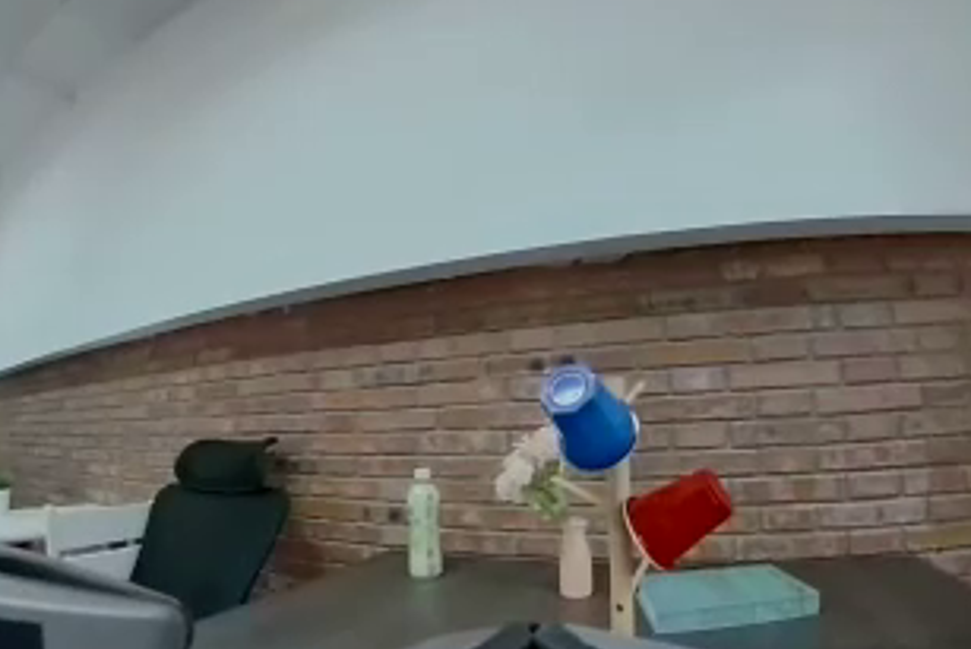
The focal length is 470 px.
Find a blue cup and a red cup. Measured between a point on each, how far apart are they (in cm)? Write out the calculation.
Blue cup: at (596, 425), depth: about 38.0 cm
Red cup: at (665, 520), depth: about 38.5 cm
Gap across the image: about 10.2 cm
Depth gap = 38.5 - 38.0 = 0.5 cm
Distance = sqrt(gap across the image^2 + depth gap^2) = sqrt(10.2^2 + 0.5^2) = 10.2 cm
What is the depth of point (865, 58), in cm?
76.8
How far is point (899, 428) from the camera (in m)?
0.833
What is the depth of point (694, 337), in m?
0.987
